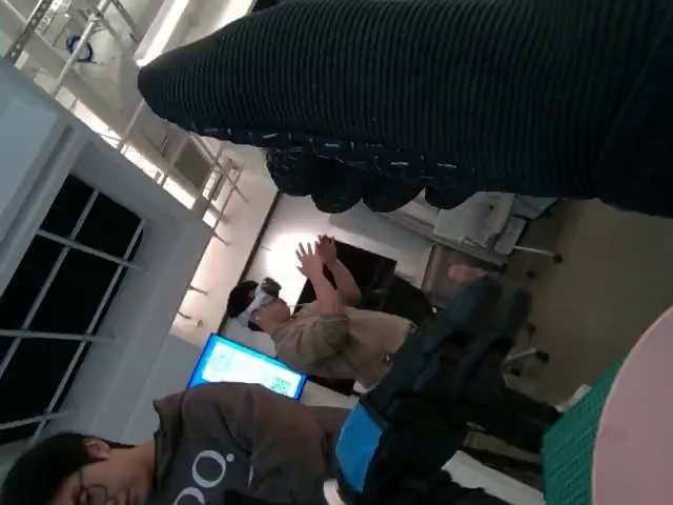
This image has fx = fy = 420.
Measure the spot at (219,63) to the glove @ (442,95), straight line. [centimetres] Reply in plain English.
Measured point to point, the spot at (219,63) and the glove @ (442,95) are 5.3 centimetres apart.

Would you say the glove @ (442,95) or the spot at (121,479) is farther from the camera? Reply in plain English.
Of the glove @ (442,95) and the spot at (121,479), the one farther from the camera is the spot at (121,479).

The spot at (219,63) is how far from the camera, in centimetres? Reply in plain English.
Seen from the camera, the spot at (219,63) lies at a depth of 10.1 centimetres.

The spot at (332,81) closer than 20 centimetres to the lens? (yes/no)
Yes.

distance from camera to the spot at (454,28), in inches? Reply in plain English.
The distance between the lens and the spot at (454,28) is 3.5 inches.

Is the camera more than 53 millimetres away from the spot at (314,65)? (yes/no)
Yes.

